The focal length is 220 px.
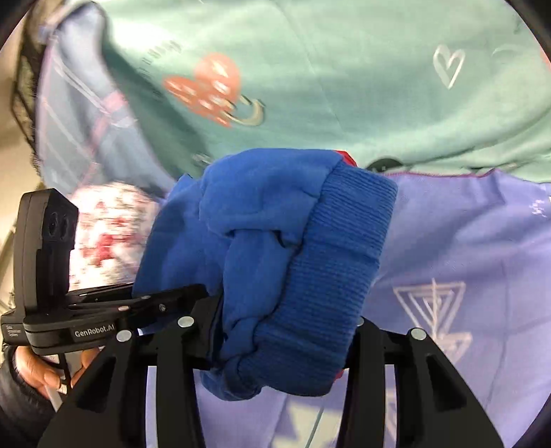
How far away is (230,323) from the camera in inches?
3.32

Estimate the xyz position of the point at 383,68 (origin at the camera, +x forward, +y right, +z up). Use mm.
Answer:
(166, 116, 166)

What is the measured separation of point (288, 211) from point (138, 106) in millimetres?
379

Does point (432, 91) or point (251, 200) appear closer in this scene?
point (251, 200)

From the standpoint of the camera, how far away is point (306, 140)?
0.30 meters

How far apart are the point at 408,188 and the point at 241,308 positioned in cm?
21.6

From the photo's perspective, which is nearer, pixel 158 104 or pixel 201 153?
pixel 158 104

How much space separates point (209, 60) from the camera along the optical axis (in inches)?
8.13

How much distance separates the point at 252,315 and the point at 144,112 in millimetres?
399

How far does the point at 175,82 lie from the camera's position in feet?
0.82

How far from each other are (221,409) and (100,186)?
0.45m

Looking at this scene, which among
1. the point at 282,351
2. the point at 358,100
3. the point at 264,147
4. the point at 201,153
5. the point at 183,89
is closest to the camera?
the point at 282,351

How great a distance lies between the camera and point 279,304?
3.22 inches

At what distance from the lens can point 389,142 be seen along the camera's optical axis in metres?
0.23

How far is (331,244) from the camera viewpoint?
0.262 ft

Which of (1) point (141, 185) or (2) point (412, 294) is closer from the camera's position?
(2) point (412, 294)

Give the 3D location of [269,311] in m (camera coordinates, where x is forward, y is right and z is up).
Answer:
(0.081, -0.002, -0.034)

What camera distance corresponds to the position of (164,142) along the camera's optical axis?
36.2 cm

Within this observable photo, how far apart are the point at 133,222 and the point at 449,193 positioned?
1.616 feet

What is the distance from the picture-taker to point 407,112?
0.20m

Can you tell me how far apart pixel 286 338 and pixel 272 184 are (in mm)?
64

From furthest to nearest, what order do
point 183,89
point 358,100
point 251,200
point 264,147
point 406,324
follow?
point 264,147, point 183,89, point 358,100, point 406,324, point 251,200

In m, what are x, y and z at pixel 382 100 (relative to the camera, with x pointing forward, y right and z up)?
(0.200, 0.125, 0.143)
